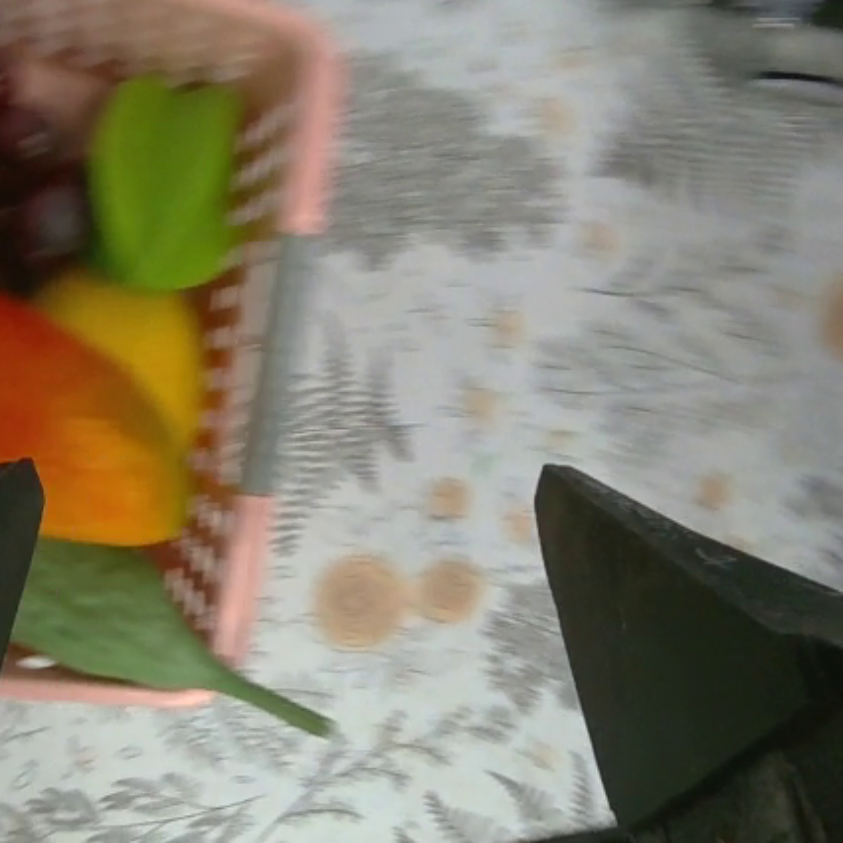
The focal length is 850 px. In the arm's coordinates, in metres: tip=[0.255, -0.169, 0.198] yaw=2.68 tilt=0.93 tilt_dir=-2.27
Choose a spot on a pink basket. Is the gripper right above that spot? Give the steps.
Pink basket: at (309, 111)
Spot straight below the gripper: (192, 451)
Gap right in the picture: about 0.037 m
Gap up in the picture: about 0.100 m
Picture right, in the arm's axes = (cos(yaw), sin(yaw)) = (cos(2.68), sin(2.68)) = (-0.895, 0.445)
Picture up, in the arm's axes = (-sin(yaw), cos(yaw)) = (-0.445, -0.895)
Move = gap right * picture right + gap up * picture up = 0.037 * (-0.895, 0.445) + 0.100 * (-0.445, -0.895) = (-0.078, -0.073) m
New position = tip + move = (0.255, -0.169) + (-0.078, -0.073) = (0.177, -0.242) m
Length of the move = sqrt((-0.078)^2 + (-0.073)^2) = 0.107 m
Lined up (within 0.02 m)? 0.107 >= 0.02, so no
